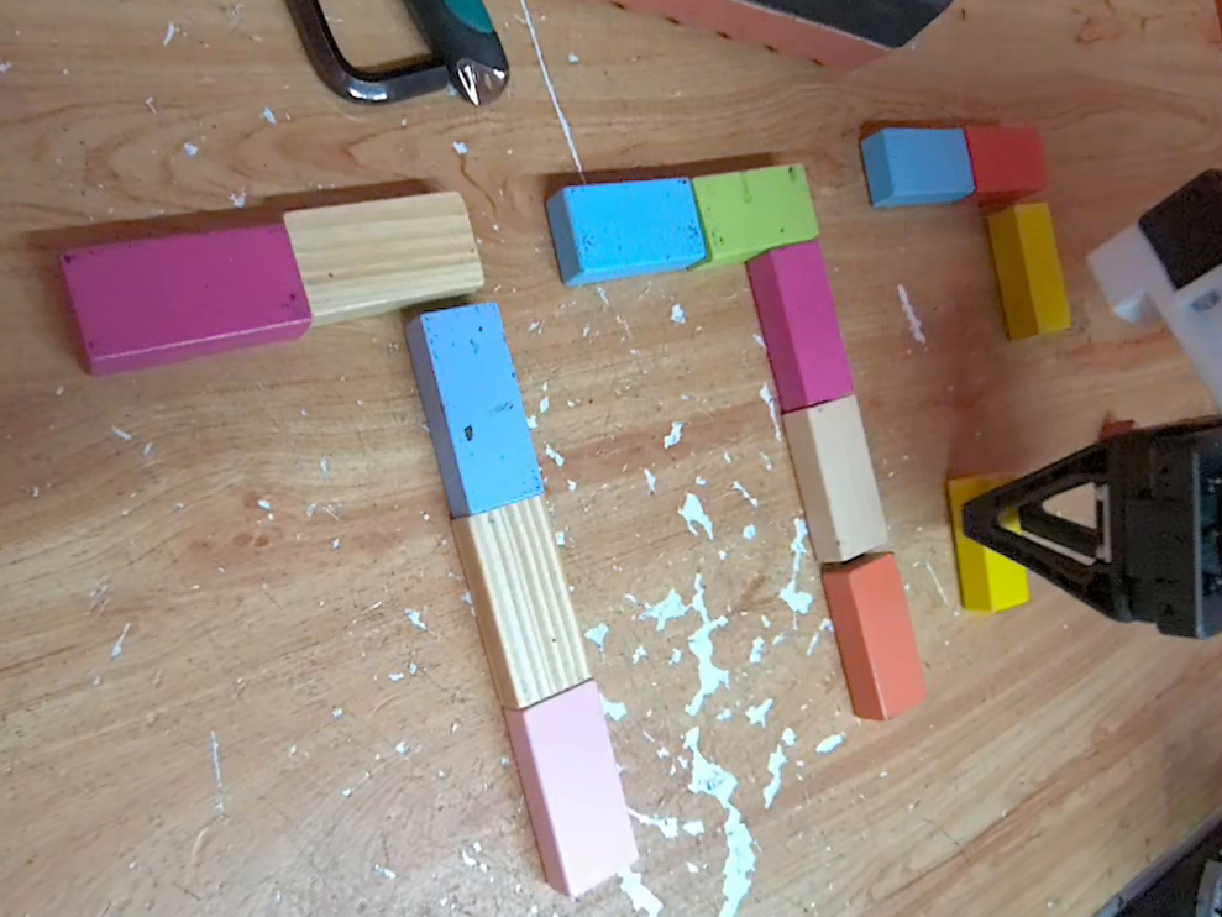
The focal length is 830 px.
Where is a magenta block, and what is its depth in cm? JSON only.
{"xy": [172, 300], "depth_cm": 22.2}
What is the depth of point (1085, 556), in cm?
35.2
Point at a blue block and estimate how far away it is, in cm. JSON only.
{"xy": [468, 383], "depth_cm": 26.1}
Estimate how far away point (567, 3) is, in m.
0.305
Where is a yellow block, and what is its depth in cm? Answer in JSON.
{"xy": [1028, 270], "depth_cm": 40.3}
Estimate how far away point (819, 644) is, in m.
0.341
